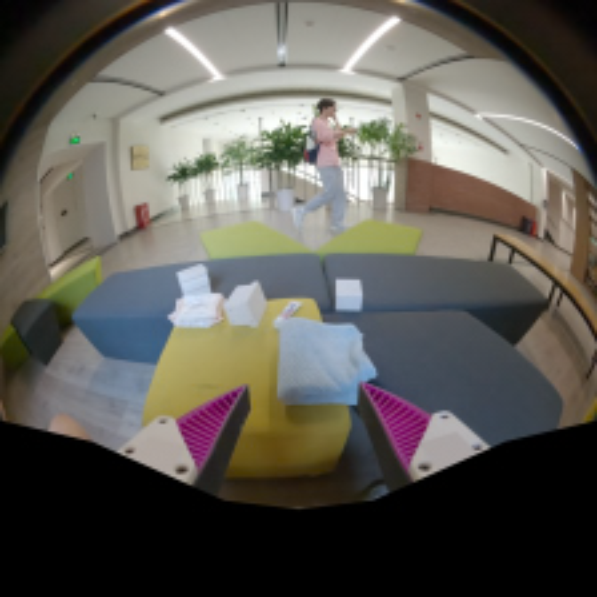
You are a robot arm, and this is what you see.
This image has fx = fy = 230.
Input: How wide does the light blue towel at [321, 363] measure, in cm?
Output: 17 cm.
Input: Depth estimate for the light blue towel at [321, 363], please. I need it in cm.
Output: 44 cm.
